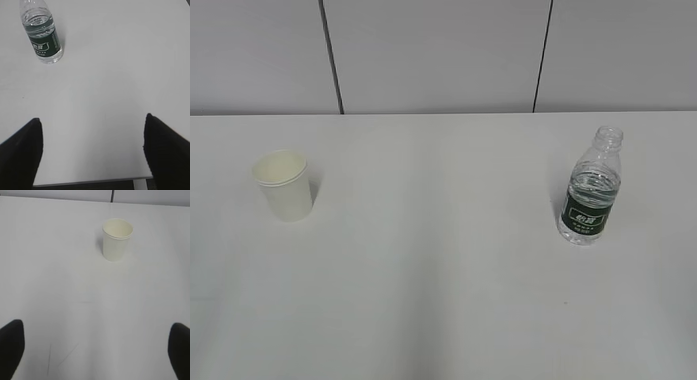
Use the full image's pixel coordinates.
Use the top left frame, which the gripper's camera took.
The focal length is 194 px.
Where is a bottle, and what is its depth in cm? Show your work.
Location: (42, 33)
Edges: (27, 34), (55, 26)
Span in pixels = sqrt((55 - 27)**2 + (34 - 26)**2) = 29 px
True span ~ 5.6 cm
Depth = focal length * true span / span in pixels = 194 * 5.6 / 29 = 37.5 cm
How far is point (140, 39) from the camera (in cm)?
47.4
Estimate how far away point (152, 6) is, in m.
0.551
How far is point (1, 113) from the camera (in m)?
0.374
